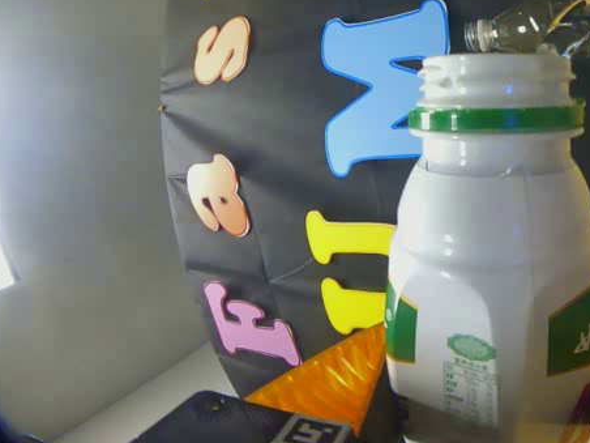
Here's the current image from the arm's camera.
From the bottle at (496, 286), how far is point (299, 316)? Measure in meters. Leave out the unit.

1.066

Using depth, how far is point (234, 86) from point (467, 220)? Measure in meters. Leave out the unit.

1.075

Does the camera see the bottle at (496, 286) from a shorter distance than point (299, 316)?

Yes.

What's the depth to point (428, 426)? Measure in meters. Leave out the unit.

0.100

Quick one: depth of point (234, 86)? Measure in meters. Leave out the unit.

1.065

what is distance of point (464, 252) to the camera
Measure in meters. Leave out the unit.

0.079

